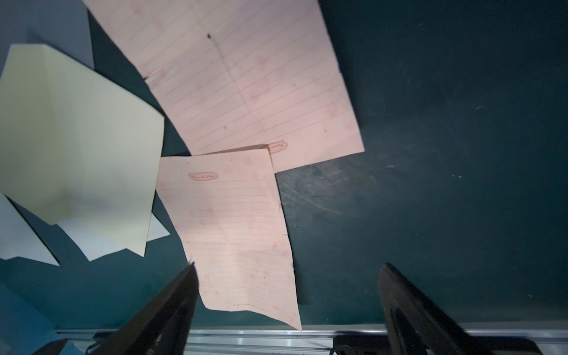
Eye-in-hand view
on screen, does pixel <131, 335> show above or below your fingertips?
below
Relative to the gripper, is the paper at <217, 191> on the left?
yes
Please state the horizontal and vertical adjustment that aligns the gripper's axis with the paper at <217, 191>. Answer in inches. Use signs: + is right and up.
[-2.7, -0.8]
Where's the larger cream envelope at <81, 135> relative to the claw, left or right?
left
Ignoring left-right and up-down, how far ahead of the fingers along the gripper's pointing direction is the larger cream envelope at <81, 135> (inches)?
5.3
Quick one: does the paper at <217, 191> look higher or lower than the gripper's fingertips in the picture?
higher
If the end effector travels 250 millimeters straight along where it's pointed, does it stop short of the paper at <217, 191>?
no
